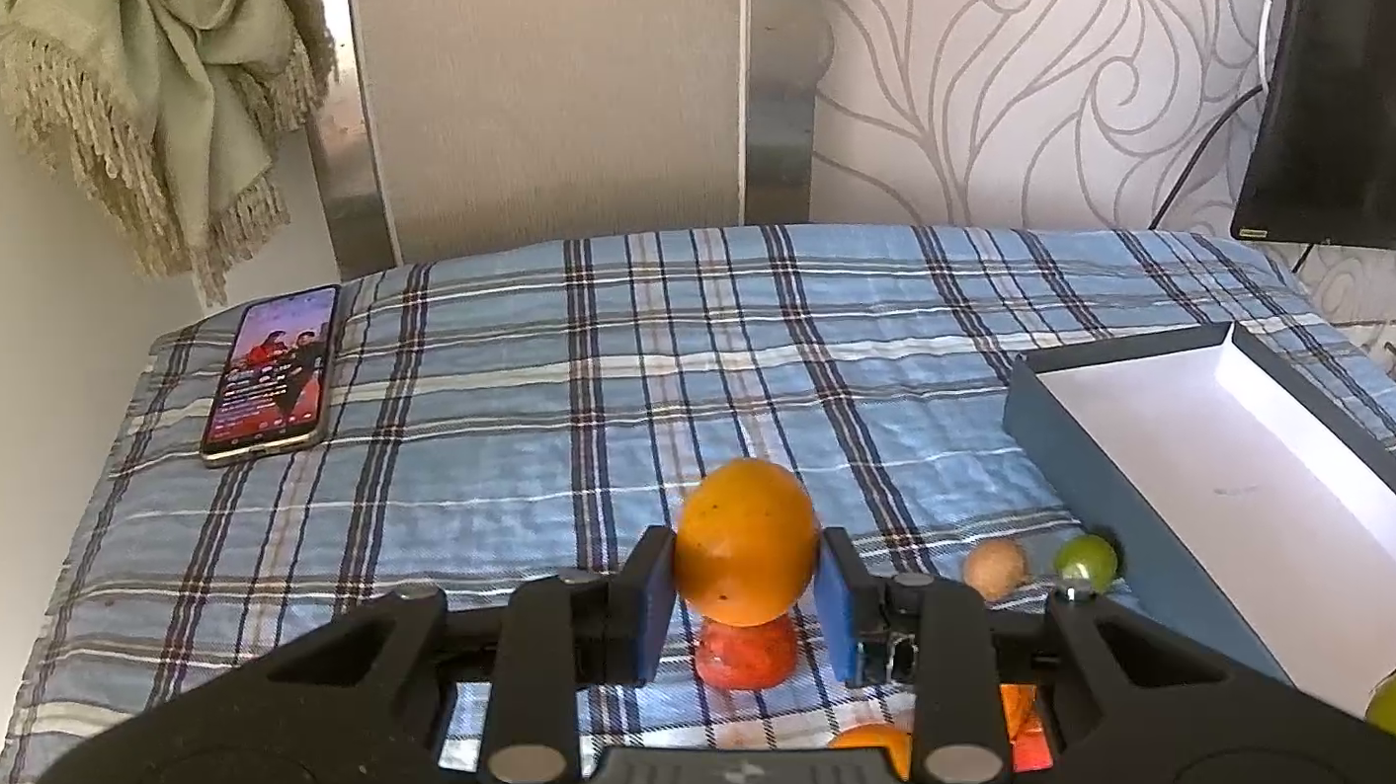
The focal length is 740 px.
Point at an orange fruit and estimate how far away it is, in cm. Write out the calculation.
Position in the image: (746, 548)
Edges: (736, 625), (756, 459)
Size in the image = √((756 − 736)² + (625 − 459)²) = 167 px
Physical size ≈ 3.3 cm
Depth = focal length × physical size / size in the image = 740 × 3.3 / 167 = 14.6 cm
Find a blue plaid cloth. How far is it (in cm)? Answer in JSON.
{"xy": [532, 406], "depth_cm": 36.7}
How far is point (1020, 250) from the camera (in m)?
0.501
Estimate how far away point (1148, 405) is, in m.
0.366
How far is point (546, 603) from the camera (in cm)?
9.3
